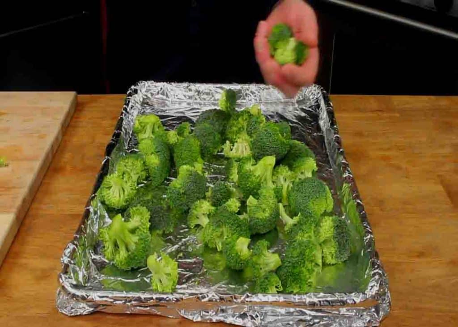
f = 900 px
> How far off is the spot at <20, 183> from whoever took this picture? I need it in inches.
41.0 in
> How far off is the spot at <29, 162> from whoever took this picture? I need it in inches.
42.4 in
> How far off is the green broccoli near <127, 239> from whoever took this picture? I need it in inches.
37.3 in
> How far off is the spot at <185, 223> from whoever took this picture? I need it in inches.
40.1 in
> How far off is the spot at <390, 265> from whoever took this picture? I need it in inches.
37.5 in
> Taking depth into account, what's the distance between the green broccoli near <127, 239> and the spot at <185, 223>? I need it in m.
0.092 m
